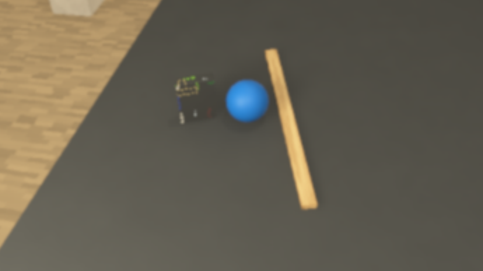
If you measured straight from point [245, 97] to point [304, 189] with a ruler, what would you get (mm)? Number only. 135
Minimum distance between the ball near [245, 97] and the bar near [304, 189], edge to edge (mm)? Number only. 20
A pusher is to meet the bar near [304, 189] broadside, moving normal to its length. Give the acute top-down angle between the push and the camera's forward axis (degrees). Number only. 84
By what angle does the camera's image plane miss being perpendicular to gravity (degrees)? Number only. 47
